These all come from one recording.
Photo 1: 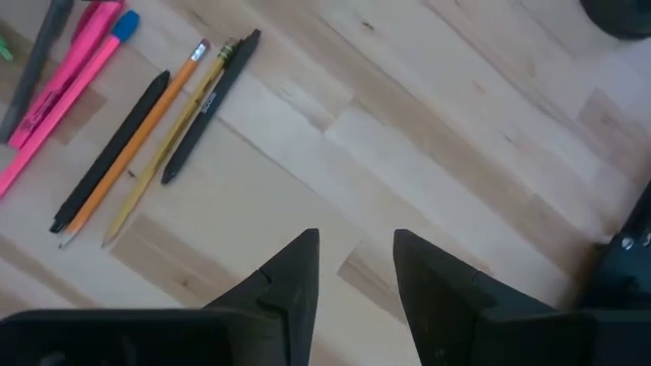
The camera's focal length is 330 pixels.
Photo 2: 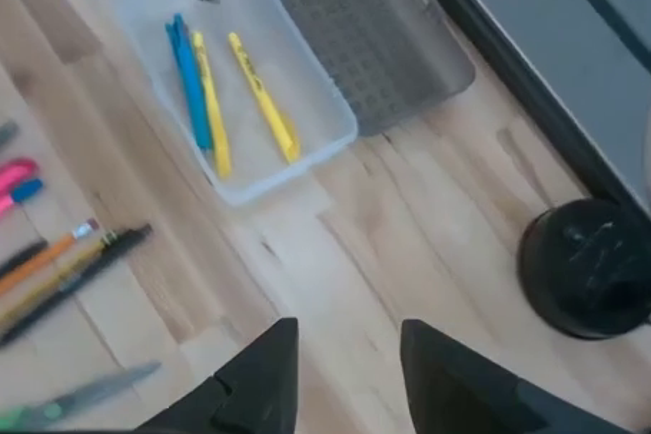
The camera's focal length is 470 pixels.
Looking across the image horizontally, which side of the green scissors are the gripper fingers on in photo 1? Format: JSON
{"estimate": "right"}

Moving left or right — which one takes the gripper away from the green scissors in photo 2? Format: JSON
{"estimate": "right"}

